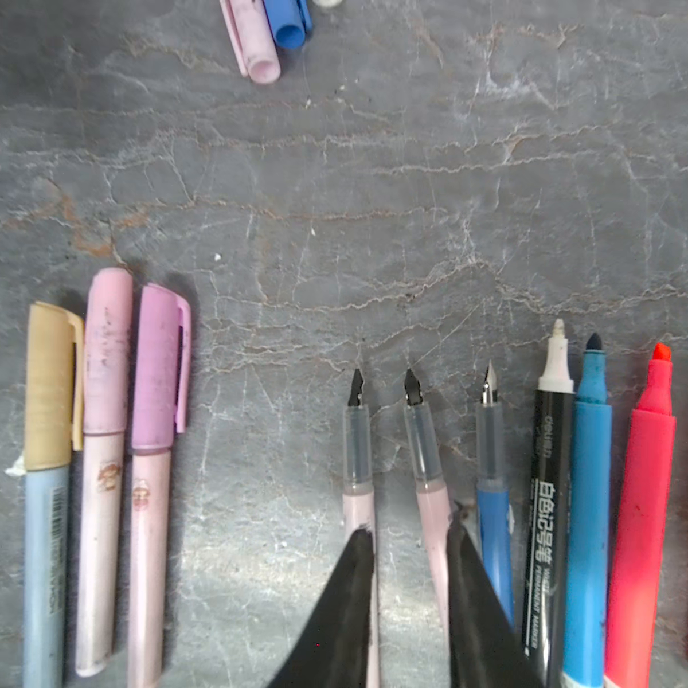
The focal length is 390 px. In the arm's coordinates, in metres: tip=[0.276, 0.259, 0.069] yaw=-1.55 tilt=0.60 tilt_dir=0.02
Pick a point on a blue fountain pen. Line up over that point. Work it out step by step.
Blue fountain pen: at (491, 476)
Where the gripper would land: (404, 492)
Offset right in the picture ≈ 0.033 m
Offset up in the picture ≈ 0.007 m
Picture right, in the arm's axes = (cos(yaw), sin(yaw)) = (cos(-1.55), sin(-1.55)) = (0.021, -1.000)
Picture up, in the arm's axes = (-sin(yaw), cos(yaw)) = (1.000, 0.021)
Move = offset right × picture right + offset up × picture up = 0.033 × (0.021, -1.000) + 0.007 × (1.000, 0.021) = (0.008, -0.033) m
New position = tip + move = (0.276, 0.259) + (0.008, -0.033) = (0.284, 0.226) m
Distance to move = √(0.008² + (-0.033)²) = 0.034 m
Lined up before the move (within 0.02 m)? 0.034 ≥ 0.02, so no
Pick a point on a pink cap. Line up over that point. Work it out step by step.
Pink cap: at (107, 351)
Where the gripper would land: (404, 492)
Offset right in the picture ≈ -0.111 m
Offset up in the picture ≈ 0.050 m
Picture right, in the arm's axes = (cos(yaw), sin(yaw)) = (cos(-1.55), sin(-1.55)) = (0.021, -1.000)
Picture up, in the arm's axes = (-sin(yaw), cos(yaw)) = (1.000, 0.021)
Move = offset right × picture right + offset up × picture up = -0.111 × (0.021, -1.000) + 0.050 × (1.000, 0.021) = (0.048, 0.112) m
New position = tip + move = (0.276, 0.259) + (0.048, 0.112) = (0.324, 0.371) m
Distance to move = √(0.048² + 0.112²) = 0.122 m
Lined up before the move (within 0.02 m)? 0.122 ≥ 0.02, so no
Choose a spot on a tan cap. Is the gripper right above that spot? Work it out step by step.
Tan cap: at (49, 388)
Where the gripper would land: (404, 492)
Offset right in the picture ≈ -0.132 m
Offset up in the picture ≈ 0.037 m
Picture right, in the arm's axes = (cos(yaw), sin(yaw)) = (cos(-1.55), sin(-1.55)) = (0.021, -1.000)
Picture up, in the arm's axes = (-sin(yaw), cos(yaw)) = (1.000, 0.021)
Move = offset right × picture right + offset up × picture up = -0.132 × (0.021, -1.000) + 0.037 × (1.000, 0.021) = (0.034, 0.133) m
New position = tip + move = (0.276, 0.259) + (0.034, 0.133) = (0.310, 0.392) m
Distance to move = √(0.034² + 0.133²) = 0.137 m
Lined up (within 0.02 m)? 0.137 ≥ 0.02, so no
